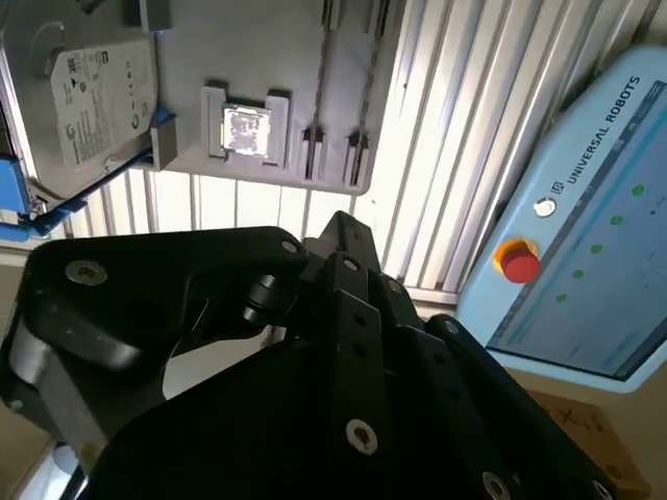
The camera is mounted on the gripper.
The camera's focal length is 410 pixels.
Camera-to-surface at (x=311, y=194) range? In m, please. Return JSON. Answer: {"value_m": 0.359}
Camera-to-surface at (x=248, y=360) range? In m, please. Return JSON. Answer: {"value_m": 0.079}
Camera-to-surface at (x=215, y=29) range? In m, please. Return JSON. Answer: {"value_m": 0.287}
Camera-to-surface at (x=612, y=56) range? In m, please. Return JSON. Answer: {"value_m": 0.300}
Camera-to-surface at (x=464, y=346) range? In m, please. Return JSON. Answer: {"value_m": 0.107}
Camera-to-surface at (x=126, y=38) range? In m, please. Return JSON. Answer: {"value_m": 0.251}
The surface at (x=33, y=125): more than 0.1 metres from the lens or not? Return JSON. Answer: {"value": true}
